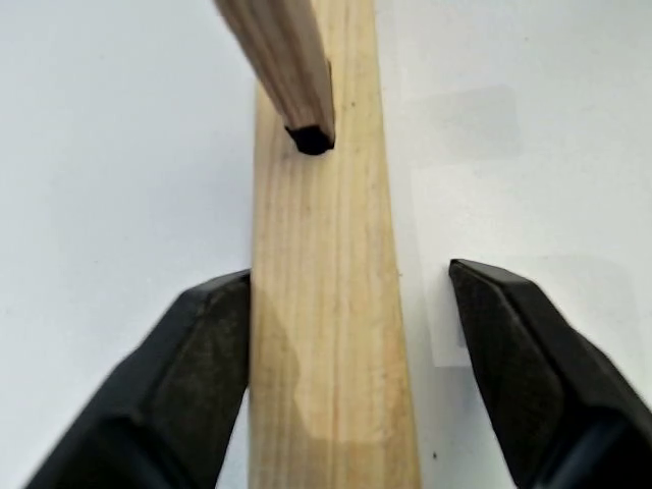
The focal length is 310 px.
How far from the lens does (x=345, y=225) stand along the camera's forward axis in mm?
80

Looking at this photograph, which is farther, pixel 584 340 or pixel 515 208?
pixel 515 208

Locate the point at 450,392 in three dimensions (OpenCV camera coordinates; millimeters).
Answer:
(31, 38, 89)

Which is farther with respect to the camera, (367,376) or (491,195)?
(491,195)

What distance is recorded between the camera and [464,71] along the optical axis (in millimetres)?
113

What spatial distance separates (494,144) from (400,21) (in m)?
0.061

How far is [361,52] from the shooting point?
0.295 feet

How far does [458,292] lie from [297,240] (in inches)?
1.87

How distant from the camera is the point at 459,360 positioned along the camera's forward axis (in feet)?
0.300

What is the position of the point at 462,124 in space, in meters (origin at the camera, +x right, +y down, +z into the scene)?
(0.042, -0.048, 0.109)

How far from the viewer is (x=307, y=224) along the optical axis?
0.082 metres

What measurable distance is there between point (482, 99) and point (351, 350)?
0.099m

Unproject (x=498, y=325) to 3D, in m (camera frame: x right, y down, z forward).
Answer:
(0.035, 0.015, 0.070)

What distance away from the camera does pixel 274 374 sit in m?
0.075

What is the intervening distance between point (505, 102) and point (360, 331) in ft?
0.319

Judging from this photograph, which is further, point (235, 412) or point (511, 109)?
point (511, 109)

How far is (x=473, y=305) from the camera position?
0.084 m

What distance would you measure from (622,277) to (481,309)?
0.167 feet

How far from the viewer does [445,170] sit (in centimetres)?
10.6

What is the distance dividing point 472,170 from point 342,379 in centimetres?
8.0

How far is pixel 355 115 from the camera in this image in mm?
90
